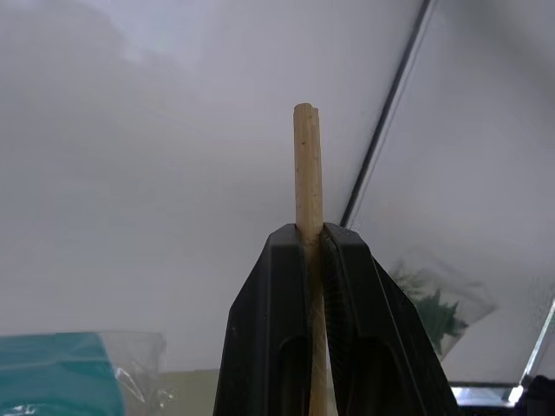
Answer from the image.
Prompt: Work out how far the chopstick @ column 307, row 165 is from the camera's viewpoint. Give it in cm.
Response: 10.2 centimeters, roughly.

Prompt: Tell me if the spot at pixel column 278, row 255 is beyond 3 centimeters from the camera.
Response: Yes.

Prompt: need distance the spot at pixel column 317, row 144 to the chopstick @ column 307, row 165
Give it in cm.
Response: Just about 0.7 centimeters.

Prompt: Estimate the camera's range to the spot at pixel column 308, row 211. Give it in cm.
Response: Its depth is about 9.8 centimeters.

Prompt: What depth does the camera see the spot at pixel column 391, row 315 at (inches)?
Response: It's roughly 2.5 inches from the lens.

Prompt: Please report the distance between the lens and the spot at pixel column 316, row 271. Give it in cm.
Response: The camera is 9.1 centimeters from the spot at pixel column 316, row 271.

